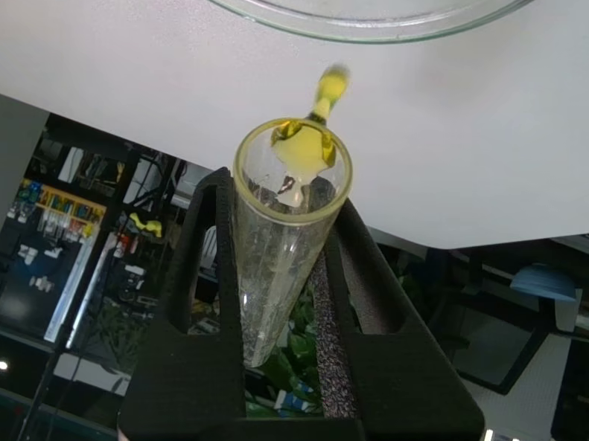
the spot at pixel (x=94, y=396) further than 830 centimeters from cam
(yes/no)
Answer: no
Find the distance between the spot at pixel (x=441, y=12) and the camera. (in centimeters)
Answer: 9.9 centimeters
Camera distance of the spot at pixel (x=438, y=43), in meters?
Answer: 0.174 meters
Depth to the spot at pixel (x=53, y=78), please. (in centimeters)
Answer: 35.6 centimeters
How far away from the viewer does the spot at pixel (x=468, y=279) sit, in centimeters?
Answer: 193.2 centimeters
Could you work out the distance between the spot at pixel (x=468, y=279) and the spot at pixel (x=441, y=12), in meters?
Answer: 1.953 meters
